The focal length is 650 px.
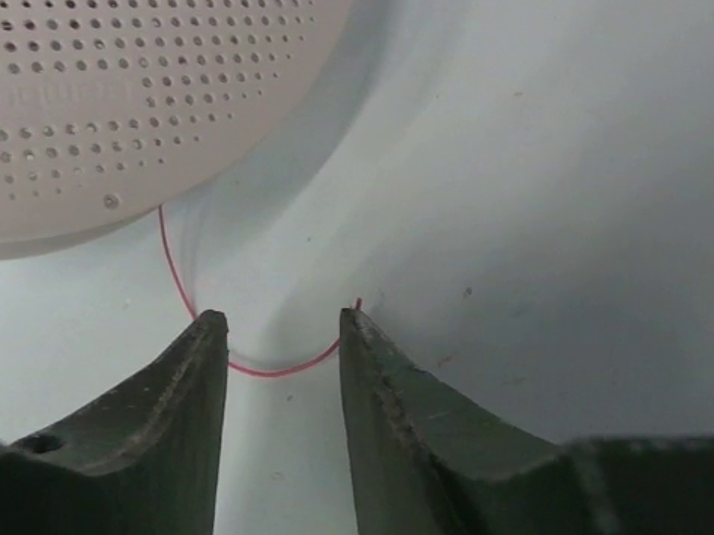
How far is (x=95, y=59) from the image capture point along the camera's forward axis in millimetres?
144

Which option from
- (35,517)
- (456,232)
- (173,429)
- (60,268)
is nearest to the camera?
(35,517)

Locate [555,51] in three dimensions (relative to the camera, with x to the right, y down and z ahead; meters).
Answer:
(0.054, -0.059, 0.182)

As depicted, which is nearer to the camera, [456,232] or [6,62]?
[6,62]

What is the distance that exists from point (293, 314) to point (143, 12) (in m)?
0.09

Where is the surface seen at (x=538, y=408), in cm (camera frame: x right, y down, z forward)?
(3.8, 3.0, 14.4)

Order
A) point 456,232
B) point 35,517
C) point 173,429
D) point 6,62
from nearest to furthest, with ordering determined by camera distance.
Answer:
point 35,517 < point 173,429 < point 6,62 < point 456,232

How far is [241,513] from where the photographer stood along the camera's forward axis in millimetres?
161

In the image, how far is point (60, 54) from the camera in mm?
140

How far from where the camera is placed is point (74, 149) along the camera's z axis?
0.14 m

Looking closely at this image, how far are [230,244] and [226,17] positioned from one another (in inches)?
2.73

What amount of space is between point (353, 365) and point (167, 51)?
0.09m

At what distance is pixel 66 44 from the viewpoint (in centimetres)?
14.1

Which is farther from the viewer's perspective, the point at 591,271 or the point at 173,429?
the point at 591,271

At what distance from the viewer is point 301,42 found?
0.568 ft

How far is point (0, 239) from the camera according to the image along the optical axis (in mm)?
129

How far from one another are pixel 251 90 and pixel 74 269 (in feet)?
0.36

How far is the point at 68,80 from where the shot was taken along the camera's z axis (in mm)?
140

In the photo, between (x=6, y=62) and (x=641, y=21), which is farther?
(x=641, y=21)

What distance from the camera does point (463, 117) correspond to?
185 mm

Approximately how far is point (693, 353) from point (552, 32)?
0.318ft

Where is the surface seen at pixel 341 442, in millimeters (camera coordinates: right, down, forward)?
(-4, 43, 159)

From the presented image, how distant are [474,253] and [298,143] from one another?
7.4 cm
